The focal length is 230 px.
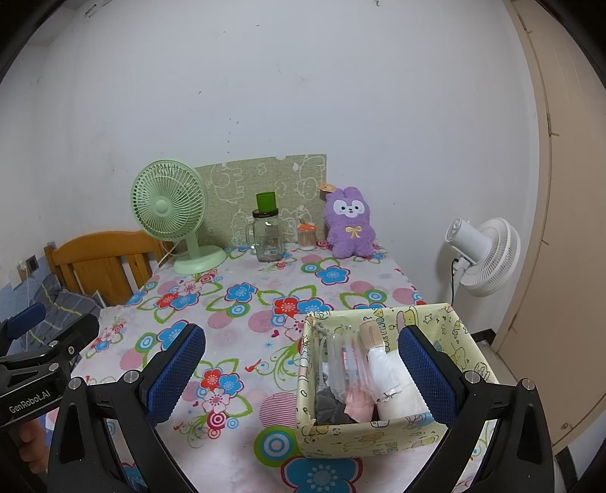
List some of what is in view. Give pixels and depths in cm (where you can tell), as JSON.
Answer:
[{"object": "floral-clothed table", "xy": [242, 303], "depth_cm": 47.3}, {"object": "clear plastic pouch", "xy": [346, 359]}]

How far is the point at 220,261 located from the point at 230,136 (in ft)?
1.28

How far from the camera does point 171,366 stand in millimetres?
73

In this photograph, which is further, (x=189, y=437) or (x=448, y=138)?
(x=448, y=138)

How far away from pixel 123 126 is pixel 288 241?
0.77 m

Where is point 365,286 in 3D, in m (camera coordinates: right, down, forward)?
(0.143, 0.059, 0.503)

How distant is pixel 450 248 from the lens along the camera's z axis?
80.2 cm

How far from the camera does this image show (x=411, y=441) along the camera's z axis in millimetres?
159

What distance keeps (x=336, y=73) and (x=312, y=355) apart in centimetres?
75.4

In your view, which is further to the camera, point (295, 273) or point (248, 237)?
point (248, 237)

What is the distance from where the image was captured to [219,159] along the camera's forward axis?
25.90 inches

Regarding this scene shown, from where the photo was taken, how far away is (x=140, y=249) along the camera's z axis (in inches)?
28.71

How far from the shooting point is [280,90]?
571 mm

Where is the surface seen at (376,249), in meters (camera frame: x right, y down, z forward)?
(0.228, -0.033, 0.685)

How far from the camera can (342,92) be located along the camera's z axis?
576mm

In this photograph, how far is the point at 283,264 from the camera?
629mm

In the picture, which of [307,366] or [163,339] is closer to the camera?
[307,366]

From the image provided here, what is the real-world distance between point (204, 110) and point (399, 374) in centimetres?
81.2
